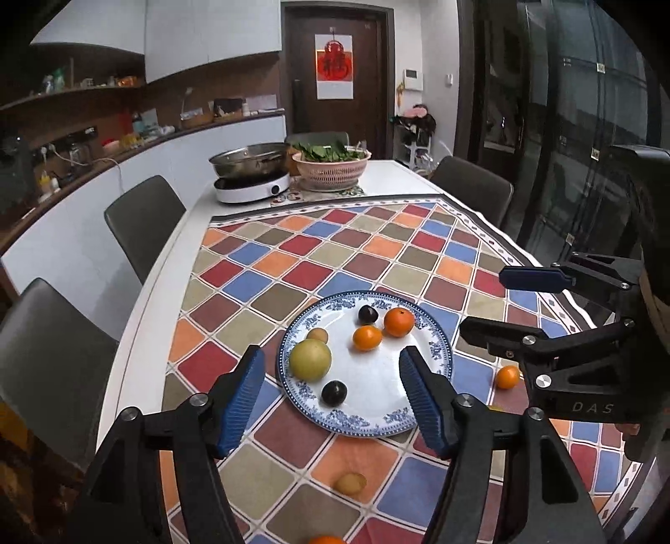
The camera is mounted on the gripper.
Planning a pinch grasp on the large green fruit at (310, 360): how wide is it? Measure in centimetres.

4.8

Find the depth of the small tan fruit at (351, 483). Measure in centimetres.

18.1

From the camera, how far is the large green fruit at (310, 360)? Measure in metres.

0.269

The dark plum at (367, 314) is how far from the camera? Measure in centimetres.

34.6

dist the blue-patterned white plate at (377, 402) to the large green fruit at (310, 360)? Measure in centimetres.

9.0

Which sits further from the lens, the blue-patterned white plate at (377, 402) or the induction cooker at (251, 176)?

induction cooker

